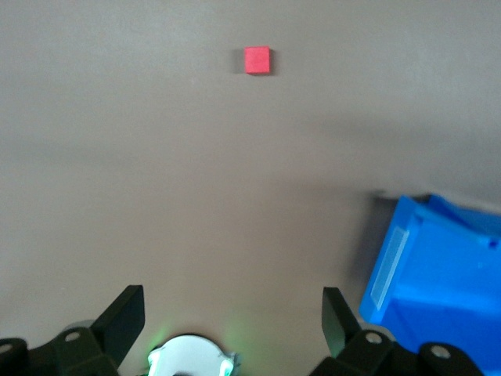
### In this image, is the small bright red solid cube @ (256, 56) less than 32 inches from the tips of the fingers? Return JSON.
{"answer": true}

